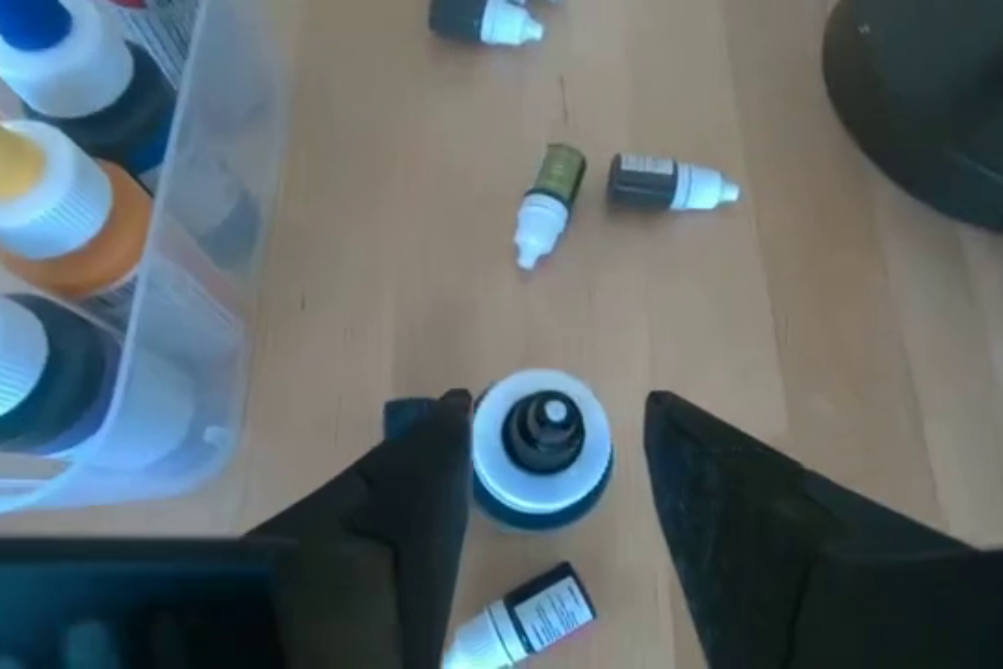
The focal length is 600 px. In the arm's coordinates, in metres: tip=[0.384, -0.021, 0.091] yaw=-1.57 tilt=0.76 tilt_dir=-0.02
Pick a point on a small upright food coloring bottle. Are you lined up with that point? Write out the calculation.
Small upright food coloring bottle: at (541, 446)
Spot straight below the gripper: (559, 438)
Error right in the image ≈ -0.003 m
Error up in the image ≈ -0.001 m
Image right, in the arm's axes = (cos(yaw), sin(yaw)) = (cos(-1.57), sin(-1.57)) = (0.001, -1.000)
Image up, in the arm's axes = (-sin(yaw), cos(yaw)) = (1.000, 0.001)
Move = error right × image right + error up × image up = -0.003 × (0.001, -1.000) + (-0.001) × (1.000, 0.001) = (-0.001, 0.003) m
New position = tip + move = (0.384, -0.021) + (-0.001, 0.003) = (0.383, -0.018) m
Length of the move = √((-0.001)² + 0.003²) = 0.003 m
Lined up (within 0.02 m)? 0.003 < 0.02, so yes
